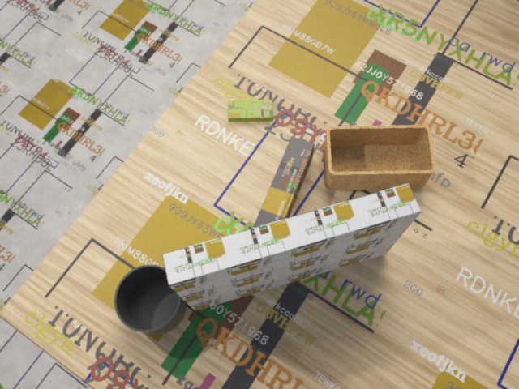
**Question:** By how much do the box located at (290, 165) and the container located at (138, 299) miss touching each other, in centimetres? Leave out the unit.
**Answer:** 10.0

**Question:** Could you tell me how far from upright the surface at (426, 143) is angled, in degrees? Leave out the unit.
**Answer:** 2

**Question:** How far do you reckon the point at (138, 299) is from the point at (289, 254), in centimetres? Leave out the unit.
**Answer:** 21.8

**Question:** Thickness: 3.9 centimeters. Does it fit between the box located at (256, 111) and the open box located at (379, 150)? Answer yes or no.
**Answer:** yes

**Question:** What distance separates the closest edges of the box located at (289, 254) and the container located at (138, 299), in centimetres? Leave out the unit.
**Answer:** 0.4

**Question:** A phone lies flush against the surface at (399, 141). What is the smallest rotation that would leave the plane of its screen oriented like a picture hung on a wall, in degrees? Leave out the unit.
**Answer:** 2

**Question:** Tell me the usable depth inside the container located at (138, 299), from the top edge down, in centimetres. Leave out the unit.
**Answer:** 4.9

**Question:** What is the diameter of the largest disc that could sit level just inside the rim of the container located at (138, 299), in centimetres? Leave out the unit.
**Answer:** 6.5

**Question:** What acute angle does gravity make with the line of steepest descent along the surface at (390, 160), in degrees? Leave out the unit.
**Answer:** 90

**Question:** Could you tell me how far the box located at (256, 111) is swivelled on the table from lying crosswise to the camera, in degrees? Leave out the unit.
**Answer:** 0

